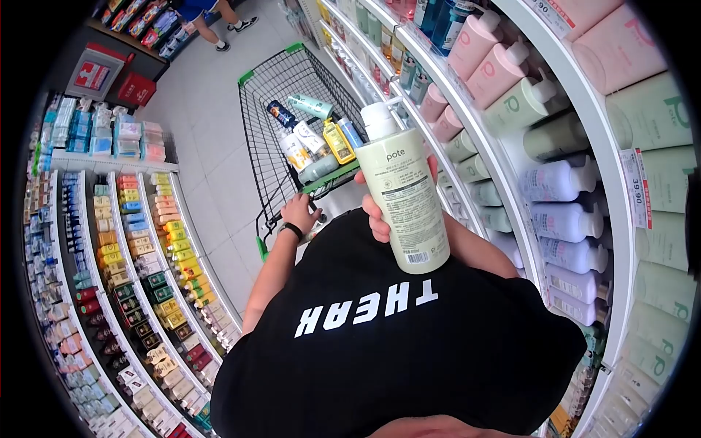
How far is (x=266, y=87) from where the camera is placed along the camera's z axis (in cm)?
92.3

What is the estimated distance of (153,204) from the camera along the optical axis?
1.277m

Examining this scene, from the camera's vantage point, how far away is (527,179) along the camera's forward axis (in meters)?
0.383

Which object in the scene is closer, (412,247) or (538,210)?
(412,247)

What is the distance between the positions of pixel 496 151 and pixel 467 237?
0.244m

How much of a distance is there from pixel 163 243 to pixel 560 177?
7.416ft

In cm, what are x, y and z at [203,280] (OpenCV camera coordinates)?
(-132.0, 47.7, 148.7)

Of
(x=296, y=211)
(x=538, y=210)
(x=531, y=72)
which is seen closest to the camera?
(x=531, y=72)

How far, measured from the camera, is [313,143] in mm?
1026

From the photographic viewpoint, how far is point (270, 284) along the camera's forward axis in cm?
45.4

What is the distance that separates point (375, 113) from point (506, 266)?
35.7cm

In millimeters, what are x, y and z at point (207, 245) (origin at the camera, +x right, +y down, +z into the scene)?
(-1364, 192, 1645)

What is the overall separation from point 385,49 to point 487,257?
802 millimetres

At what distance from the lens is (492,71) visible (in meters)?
0.282

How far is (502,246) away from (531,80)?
548 millimetres

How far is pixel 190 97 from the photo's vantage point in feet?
4.993

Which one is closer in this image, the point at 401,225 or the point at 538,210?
the point at 401,225

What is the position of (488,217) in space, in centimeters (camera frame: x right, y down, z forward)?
(41.8, -2.2, 65.0)

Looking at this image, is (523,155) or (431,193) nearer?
(431,193)

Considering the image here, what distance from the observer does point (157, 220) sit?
1298 mm

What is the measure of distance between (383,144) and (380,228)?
10.1cm

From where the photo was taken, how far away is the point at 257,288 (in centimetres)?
44.8

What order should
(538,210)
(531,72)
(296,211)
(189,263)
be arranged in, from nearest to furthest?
(531,72) < (538,210) < (296,211) < (189,263)
